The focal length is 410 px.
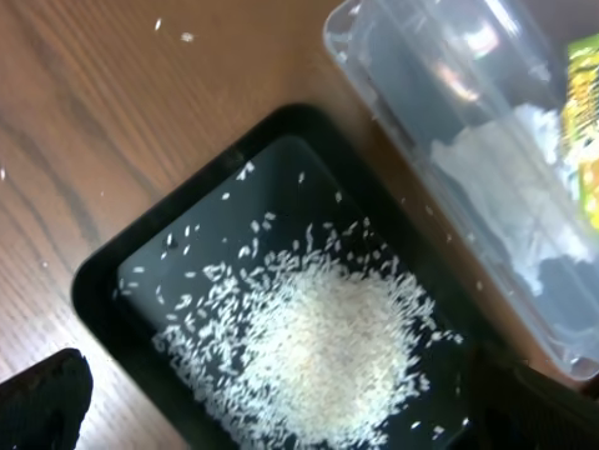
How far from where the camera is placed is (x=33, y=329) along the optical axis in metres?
0.25

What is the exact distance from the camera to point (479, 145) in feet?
0.80

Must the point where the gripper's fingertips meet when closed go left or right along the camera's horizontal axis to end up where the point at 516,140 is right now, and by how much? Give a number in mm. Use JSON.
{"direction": "right", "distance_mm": 129}

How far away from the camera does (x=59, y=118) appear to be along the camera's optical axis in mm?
255

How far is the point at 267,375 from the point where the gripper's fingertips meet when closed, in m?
0.19

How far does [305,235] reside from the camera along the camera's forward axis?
28.2cm

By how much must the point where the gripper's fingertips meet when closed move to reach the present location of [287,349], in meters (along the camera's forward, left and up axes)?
(0.181, 0.001, -0.051)

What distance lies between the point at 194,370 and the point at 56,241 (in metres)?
0.12

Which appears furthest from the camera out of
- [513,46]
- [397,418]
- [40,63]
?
[513,46]

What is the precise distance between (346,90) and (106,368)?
0.823 feet

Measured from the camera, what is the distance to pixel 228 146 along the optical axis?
0.26 metres

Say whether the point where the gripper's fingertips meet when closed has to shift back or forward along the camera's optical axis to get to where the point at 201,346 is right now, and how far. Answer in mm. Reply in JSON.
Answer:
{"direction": "forward", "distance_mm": 172}

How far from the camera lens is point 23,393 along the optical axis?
0.07m

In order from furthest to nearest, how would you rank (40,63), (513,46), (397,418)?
(513,46) → (397,418) → (40,63)

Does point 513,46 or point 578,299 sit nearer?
point 578,299

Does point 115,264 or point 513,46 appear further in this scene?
point 513,46

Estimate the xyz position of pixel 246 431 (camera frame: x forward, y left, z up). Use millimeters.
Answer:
(271, 36, -140)

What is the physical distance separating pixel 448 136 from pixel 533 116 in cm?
7.3

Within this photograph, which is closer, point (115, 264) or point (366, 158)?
point (115, 264)

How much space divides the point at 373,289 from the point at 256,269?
0.08 metres

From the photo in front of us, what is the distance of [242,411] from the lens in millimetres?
271

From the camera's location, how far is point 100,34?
0.859ft

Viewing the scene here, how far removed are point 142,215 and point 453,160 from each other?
20.5cm

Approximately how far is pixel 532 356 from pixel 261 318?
0.21 m

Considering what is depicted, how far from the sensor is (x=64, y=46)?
0.26 meters

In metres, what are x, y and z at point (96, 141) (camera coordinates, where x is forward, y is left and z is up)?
(0.260, 0.135, 0.055)

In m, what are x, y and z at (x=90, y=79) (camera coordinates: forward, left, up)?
(0.260, 0.139, 0.097)
